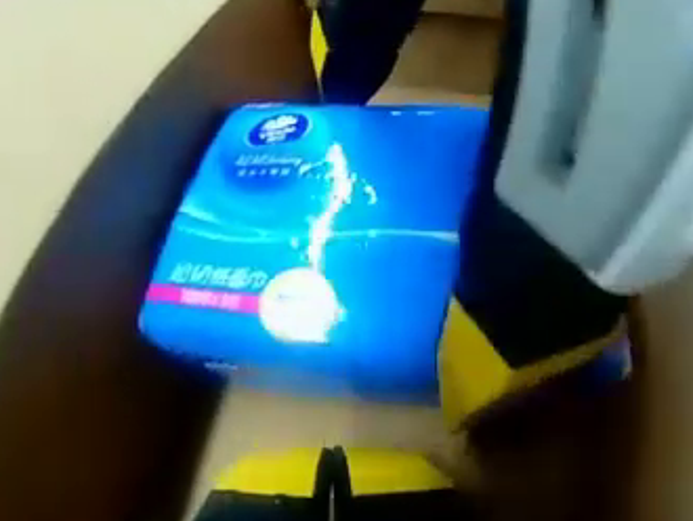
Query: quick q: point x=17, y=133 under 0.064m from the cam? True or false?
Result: False
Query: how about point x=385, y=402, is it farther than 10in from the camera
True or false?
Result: False
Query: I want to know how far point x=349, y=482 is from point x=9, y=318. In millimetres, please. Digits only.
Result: 85
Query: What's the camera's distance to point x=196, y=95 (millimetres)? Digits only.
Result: 143
